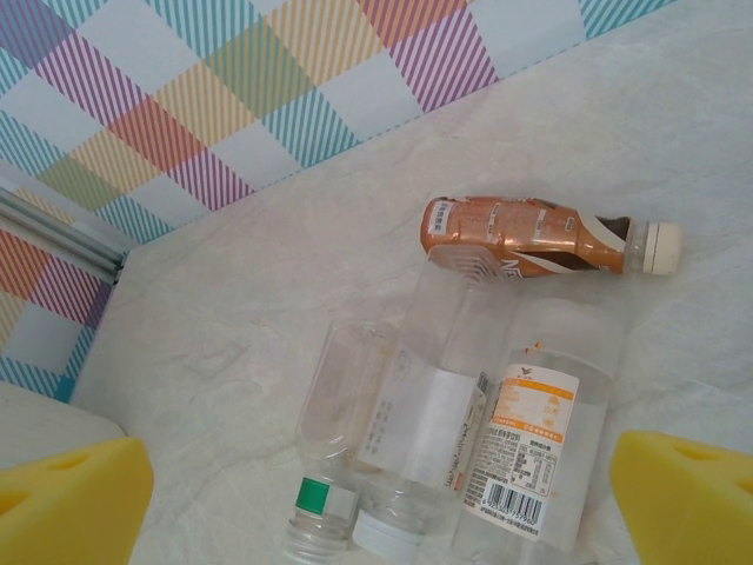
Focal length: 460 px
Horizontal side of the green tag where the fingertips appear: right
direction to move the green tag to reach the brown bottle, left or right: right
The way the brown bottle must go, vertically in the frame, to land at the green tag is down.
